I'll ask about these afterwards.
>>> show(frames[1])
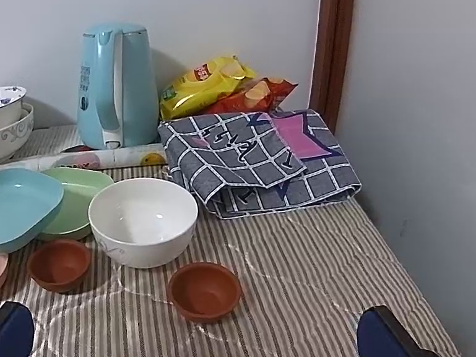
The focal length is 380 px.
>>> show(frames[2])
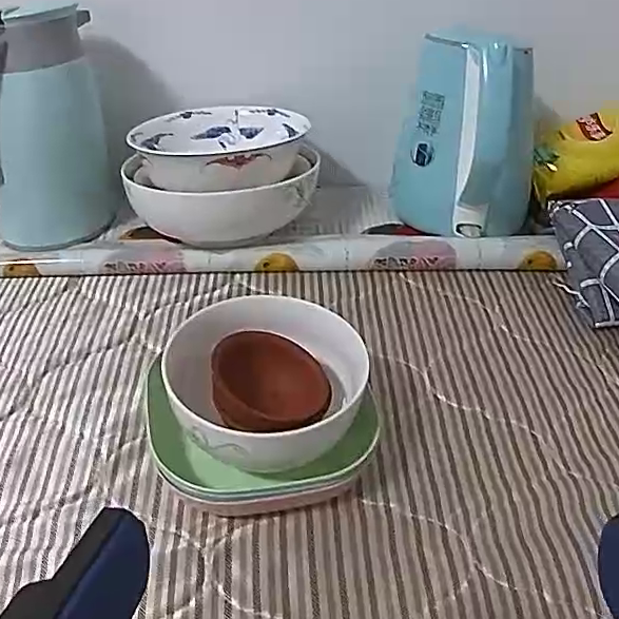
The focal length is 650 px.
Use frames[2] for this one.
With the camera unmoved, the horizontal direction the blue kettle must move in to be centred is left.
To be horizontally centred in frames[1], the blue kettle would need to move right.
